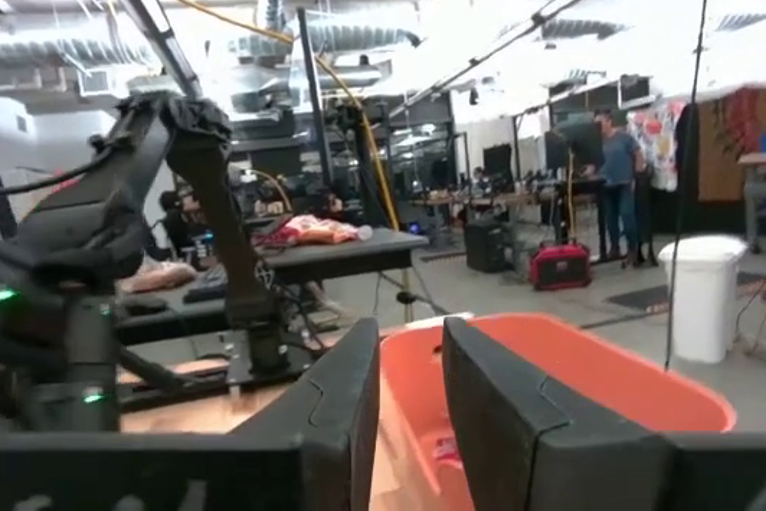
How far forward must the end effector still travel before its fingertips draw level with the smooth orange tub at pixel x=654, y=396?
approx. 19.1 cm
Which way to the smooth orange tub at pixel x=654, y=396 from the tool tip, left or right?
right
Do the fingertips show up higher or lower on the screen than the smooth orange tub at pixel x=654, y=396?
higher
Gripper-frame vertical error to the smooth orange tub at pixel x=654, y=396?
down: 16.6 cm
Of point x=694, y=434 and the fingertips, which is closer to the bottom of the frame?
point x=694, y=434
